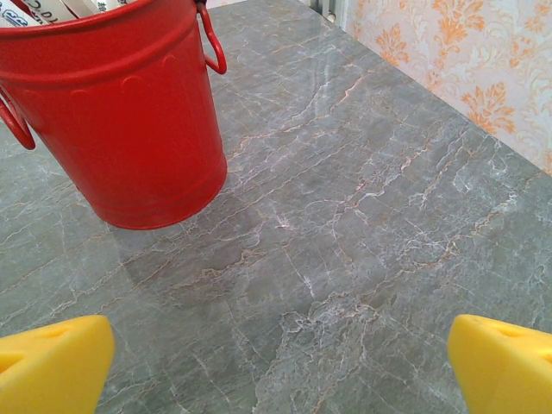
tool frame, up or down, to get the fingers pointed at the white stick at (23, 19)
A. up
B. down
A
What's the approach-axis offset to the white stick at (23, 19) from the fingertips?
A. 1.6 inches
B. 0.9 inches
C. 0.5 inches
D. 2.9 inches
D
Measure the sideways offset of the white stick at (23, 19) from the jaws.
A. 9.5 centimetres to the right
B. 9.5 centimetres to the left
B
